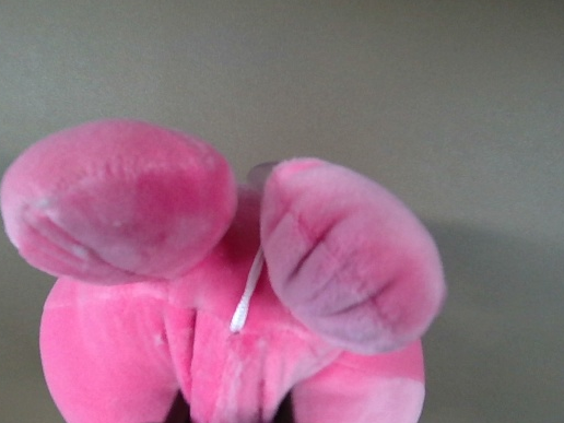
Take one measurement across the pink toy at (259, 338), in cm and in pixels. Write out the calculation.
Real span ≈ 16.3 cm
Edge pixels: (50, 295), (422, 373)
Span in the image = √((422 − 50)² + (373 − 295)²) = 380 px
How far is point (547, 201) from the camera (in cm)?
25.3
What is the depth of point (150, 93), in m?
0.244
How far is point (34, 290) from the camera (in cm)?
27.0
